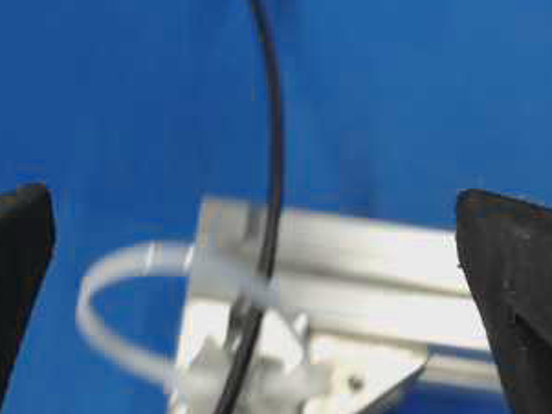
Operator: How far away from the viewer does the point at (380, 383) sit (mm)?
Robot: 282 mm
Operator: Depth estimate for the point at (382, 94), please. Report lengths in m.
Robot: 0.363 m
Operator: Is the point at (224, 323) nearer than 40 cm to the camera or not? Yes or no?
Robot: yes
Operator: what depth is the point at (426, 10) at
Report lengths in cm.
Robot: 38.6 cm
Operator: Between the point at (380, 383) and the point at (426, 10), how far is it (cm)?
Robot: 15.0 cm
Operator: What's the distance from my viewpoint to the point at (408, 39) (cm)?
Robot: 37.8 cm
